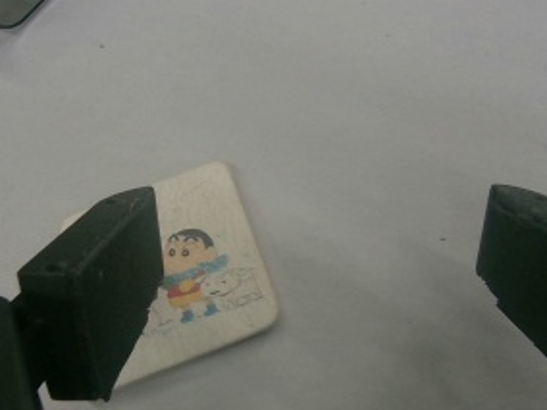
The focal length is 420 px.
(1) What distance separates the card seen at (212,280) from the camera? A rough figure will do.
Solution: 12 centimeters.
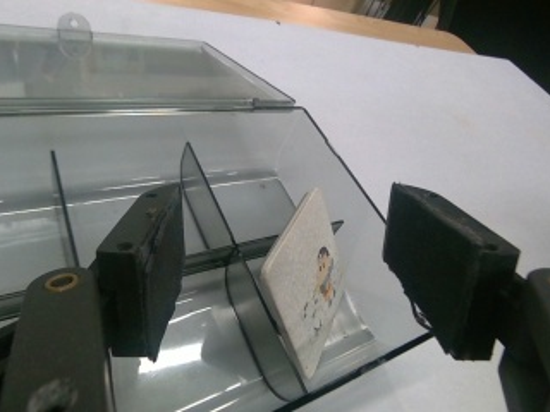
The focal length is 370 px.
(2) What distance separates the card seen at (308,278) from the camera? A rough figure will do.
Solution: 14 centimeters.
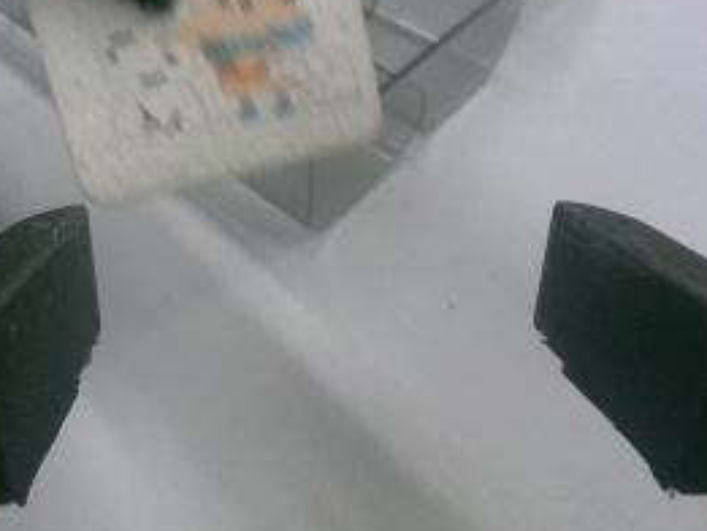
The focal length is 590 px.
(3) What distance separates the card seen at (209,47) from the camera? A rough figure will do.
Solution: 10 centimeters.
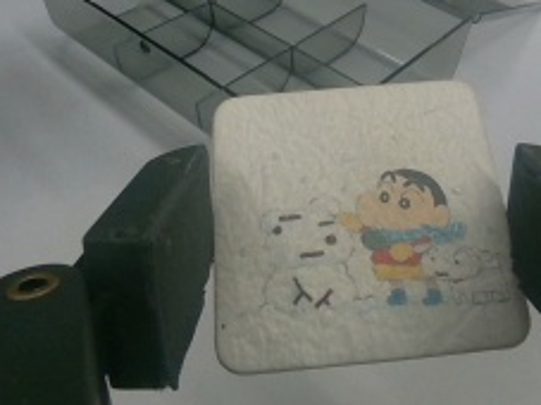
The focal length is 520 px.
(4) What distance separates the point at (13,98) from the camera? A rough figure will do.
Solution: 26 centimeters.
